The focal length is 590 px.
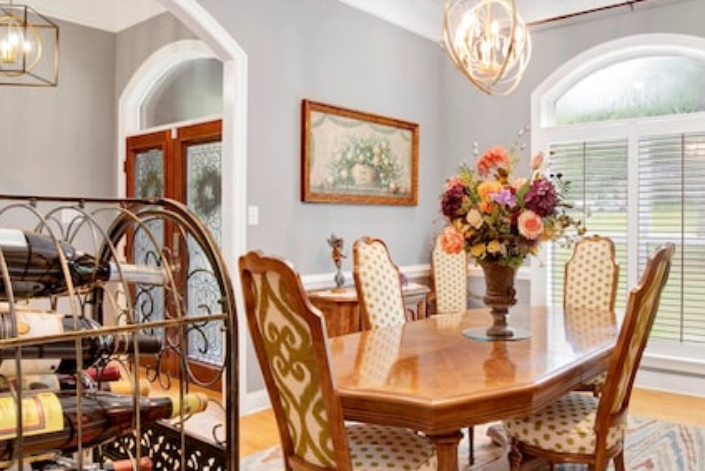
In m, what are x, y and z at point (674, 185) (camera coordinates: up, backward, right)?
(0.36, -4.00, 2.31)

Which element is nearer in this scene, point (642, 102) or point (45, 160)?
point (642, 102)

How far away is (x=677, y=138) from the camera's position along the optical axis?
13.0ft

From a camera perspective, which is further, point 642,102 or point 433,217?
point 433,217

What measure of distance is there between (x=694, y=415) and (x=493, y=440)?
1.45 meters

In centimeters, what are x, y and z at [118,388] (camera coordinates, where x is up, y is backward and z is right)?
(-28, -114, -42)

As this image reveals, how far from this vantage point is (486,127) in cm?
506

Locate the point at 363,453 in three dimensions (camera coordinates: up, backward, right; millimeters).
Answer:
(-685, -1879, 39)

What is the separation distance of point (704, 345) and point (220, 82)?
4018mm

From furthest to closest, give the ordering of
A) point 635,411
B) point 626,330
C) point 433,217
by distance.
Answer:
point 433,217
point 635,411
point 626,330

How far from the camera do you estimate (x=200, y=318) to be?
0.98m

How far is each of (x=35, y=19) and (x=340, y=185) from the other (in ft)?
9.08

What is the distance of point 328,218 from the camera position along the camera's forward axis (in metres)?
4.34

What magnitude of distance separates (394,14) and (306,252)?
214cm

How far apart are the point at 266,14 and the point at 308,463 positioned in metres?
3.06

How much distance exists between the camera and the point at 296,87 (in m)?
4.10

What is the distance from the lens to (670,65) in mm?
4108

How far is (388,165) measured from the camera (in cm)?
478

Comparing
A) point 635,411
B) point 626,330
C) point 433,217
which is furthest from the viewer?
point 433,217

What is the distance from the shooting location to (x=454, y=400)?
1.65 m

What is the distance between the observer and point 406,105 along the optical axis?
499 centimetres

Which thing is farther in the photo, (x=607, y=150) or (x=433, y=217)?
(x=433, y=217)

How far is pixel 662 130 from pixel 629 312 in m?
2.67
